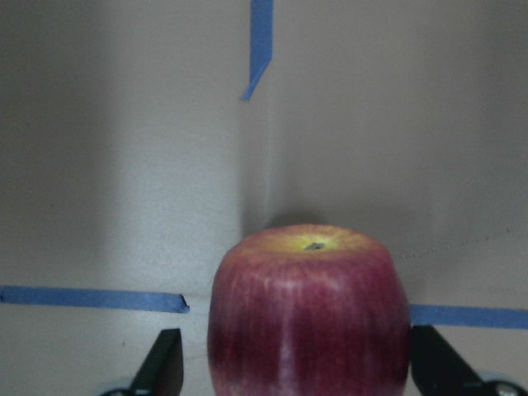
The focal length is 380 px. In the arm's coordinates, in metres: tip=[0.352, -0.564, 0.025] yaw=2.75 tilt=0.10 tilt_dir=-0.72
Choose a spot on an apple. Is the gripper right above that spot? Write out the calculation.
Apple: at (310, 321)
Spot straight below the gripper: (293, 336)
Error right in the image ≈ 0.007 m
Error up in the image ≈ 0.021 m
Image right, in the arm's axes = (cos(yaw), sin(yaw)) = (cos(2.75), sin(2.75)) = (-0.924, 0.382)
Image up, in the arm's axes = (-sin(yaw), cos(yaw)) = (-0.382, -0.924)
Move = error right × image right + error up × image up = 0.007 × (-0.924, 0.382) + 0.021 × (-0.382, -0.924) = (-0.014, -0.017) m
New position = tip + move = (0.352, -0.564) + (-0.014, -0.017) = (0.338, -0.581) m
Distance to move = √((-0.014)² + (-0.017)²) = 0.022 m
Lined up (within 0.02 m)? 0.022 ≥ 0.02, so no
